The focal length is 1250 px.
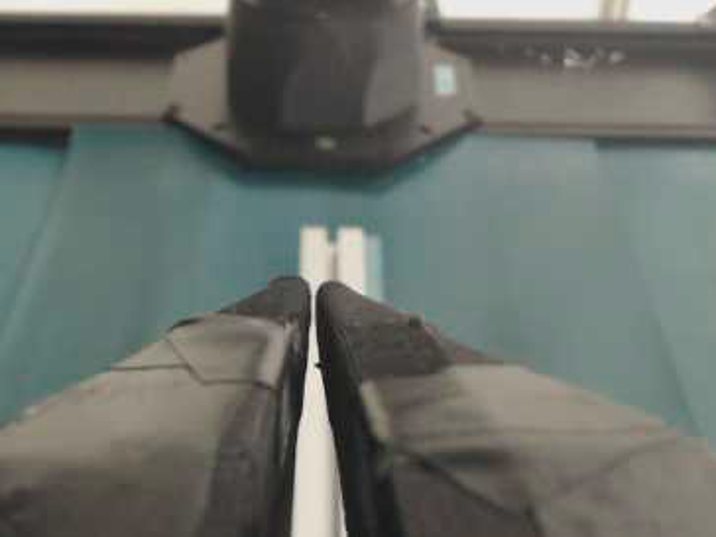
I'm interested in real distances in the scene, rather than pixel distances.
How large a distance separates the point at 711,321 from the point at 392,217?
0.550 feet

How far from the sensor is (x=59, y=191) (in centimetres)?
66.1

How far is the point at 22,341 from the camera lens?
1.840ft

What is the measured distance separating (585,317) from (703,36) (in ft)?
1.020

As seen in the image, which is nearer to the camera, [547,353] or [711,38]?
[547,353]

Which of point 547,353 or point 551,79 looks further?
point 551,79

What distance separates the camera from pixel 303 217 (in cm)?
64.7

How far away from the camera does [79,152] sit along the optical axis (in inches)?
27.18

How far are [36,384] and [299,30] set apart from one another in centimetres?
24.0

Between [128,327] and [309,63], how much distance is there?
0.186m

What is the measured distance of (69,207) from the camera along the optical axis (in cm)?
64.7

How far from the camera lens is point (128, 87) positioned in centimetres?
74.5

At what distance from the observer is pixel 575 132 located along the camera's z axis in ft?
2.393

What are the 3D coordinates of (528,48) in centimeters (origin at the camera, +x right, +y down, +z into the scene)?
(11.1, -14.4, 81.5)

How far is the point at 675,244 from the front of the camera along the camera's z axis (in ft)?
2.143

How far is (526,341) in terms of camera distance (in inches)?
22.59

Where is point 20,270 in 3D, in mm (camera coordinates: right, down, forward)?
(-166, 1, 614)

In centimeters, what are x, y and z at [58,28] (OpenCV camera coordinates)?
(-19.3, -15.4, 79.9)

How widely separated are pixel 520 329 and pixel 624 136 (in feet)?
0.654

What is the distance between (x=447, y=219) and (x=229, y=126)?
134 millimetres
